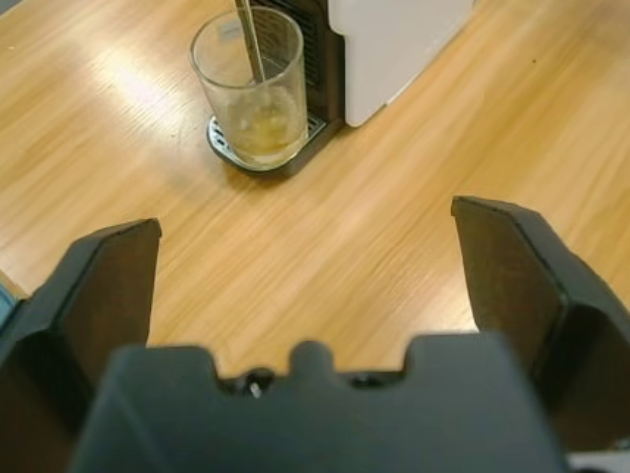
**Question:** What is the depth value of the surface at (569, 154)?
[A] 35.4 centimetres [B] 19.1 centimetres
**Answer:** A

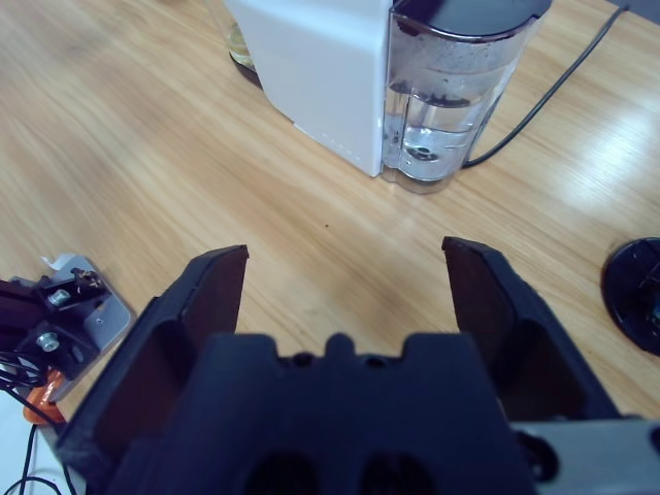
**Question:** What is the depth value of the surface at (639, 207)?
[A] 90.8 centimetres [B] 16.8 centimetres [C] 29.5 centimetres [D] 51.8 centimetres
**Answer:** C

